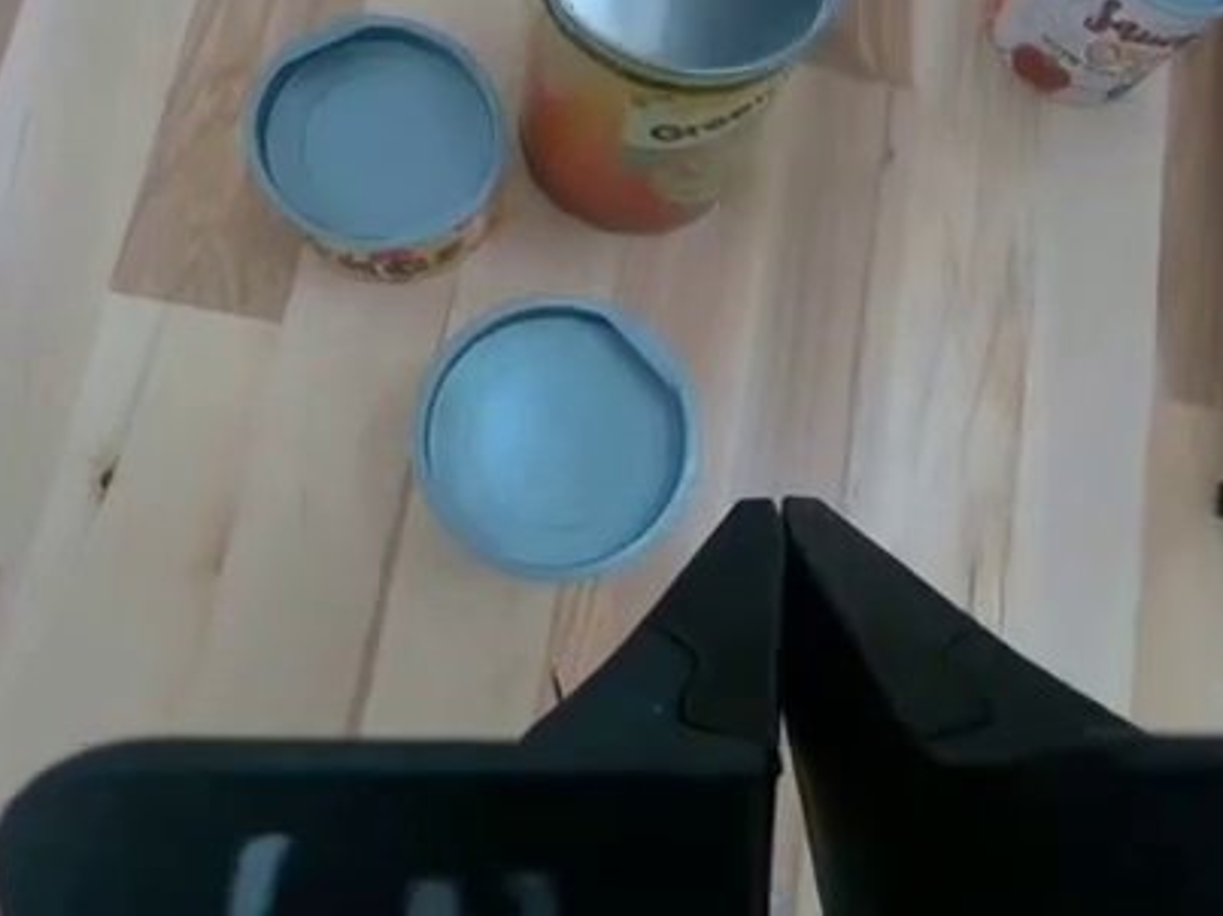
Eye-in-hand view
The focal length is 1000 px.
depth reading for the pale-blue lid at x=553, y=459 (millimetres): 230
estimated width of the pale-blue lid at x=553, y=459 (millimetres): 63
